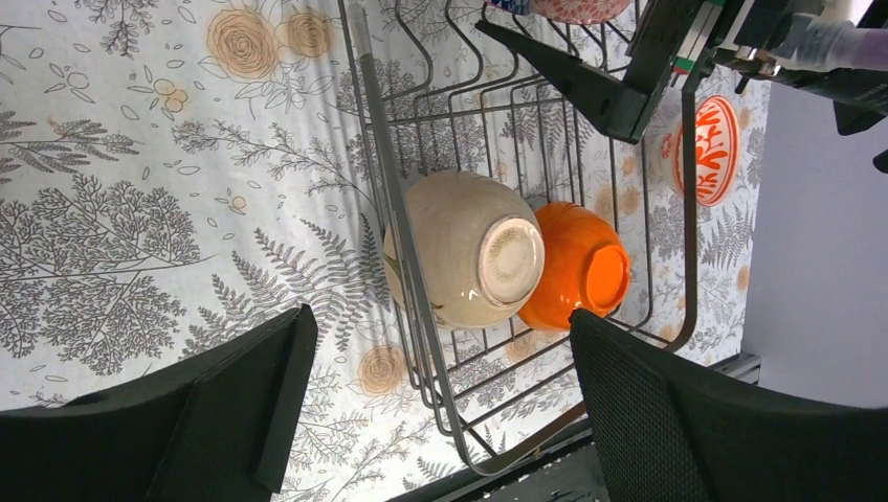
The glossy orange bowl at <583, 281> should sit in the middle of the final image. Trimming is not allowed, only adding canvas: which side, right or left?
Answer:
Right.
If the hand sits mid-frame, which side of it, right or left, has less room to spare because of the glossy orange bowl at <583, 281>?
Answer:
Right.
